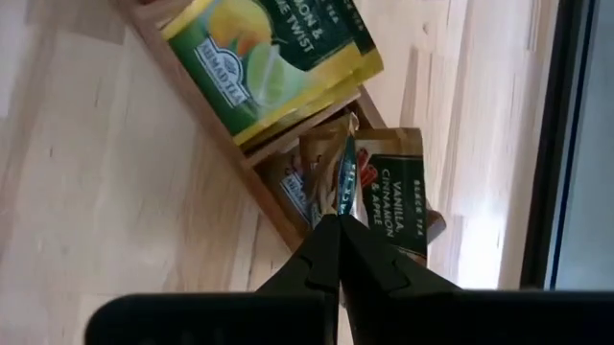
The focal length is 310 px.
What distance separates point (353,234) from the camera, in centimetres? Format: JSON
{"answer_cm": 8.6}
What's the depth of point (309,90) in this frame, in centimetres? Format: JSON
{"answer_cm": 14.2}
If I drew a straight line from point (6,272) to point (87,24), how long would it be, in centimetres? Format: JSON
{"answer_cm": 13.4}
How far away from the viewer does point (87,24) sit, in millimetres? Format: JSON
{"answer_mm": 162}
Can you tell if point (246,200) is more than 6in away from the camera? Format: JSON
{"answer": true}
